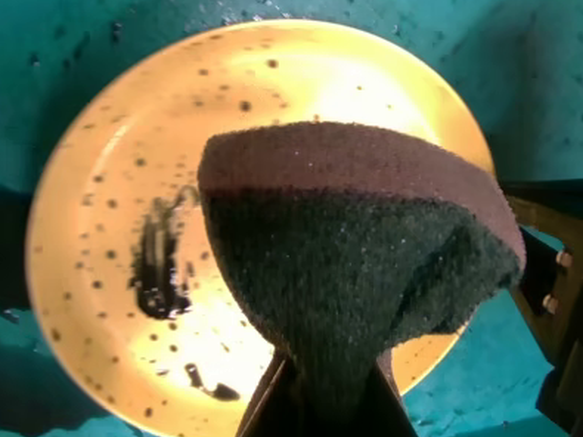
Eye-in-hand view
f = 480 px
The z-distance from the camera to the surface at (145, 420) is 21.7 centimeters.
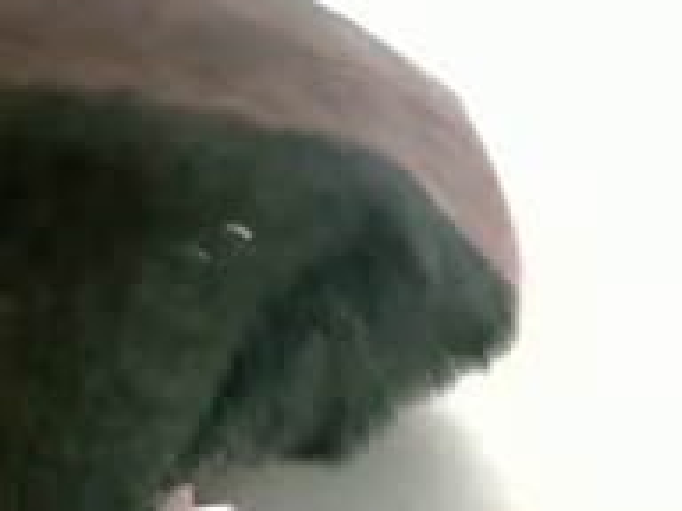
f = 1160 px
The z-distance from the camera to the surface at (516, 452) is 14.8 centimeters.
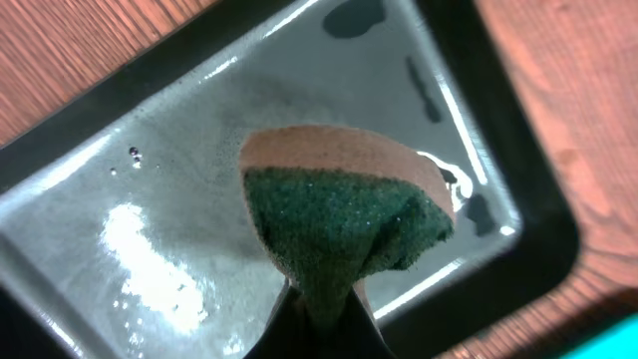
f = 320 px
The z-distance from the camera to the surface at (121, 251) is 17.3 centimeters.
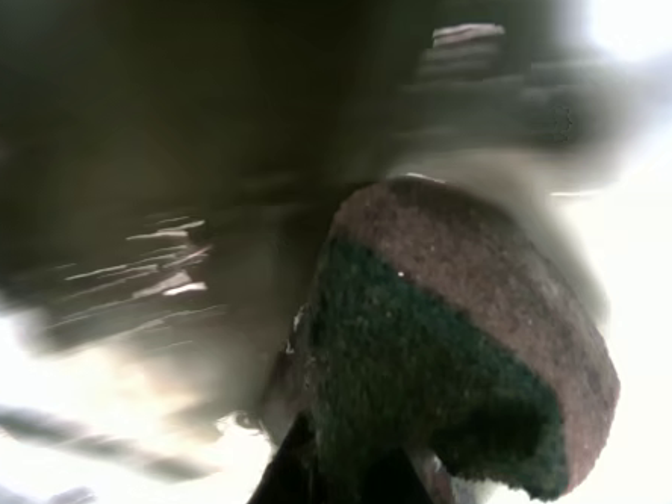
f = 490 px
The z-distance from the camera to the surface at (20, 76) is 6.8 centimeters.
